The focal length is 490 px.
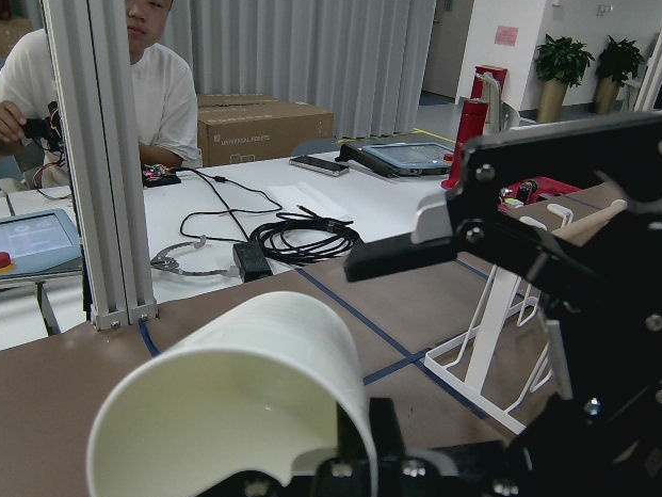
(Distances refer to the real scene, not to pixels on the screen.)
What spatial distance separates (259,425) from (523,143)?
146mm

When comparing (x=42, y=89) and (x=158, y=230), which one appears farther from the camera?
(x=42, y=89)

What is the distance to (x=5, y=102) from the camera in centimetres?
113.1

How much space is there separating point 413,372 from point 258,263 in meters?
0.374

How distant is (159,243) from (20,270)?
237 millimetres

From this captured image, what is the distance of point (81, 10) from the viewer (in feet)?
1.372

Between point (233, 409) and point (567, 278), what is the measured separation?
0.440ft

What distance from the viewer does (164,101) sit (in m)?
1.528

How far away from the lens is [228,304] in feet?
2.069

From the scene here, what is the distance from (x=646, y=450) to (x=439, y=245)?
0.325 feet

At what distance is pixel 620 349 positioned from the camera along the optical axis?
15.5 cm

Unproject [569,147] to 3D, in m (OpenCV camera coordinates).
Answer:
(0.070, -0.029, 0.144)

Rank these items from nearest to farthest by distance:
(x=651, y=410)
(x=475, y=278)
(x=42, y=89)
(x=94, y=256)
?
(x=651, y=410) < (x=94, y=256) < (x=475, y=278) < (x=42, y=89)

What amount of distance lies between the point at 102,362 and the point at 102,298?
6.8cm

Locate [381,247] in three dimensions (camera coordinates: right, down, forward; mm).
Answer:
(17, 0, 171)

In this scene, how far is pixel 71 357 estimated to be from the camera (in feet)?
1.712

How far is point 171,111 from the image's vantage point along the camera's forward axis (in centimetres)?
154.9

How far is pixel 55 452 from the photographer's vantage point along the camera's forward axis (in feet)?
1.373

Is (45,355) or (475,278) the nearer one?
(45,355)

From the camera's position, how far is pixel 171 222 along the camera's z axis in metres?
1.011

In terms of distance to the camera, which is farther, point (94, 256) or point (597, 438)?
point (94, 256)

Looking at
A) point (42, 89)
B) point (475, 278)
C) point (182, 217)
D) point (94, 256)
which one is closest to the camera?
point (94, 256)

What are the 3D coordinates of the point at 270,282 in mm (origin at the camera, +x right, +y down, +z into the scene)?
(-85, 47, 689)
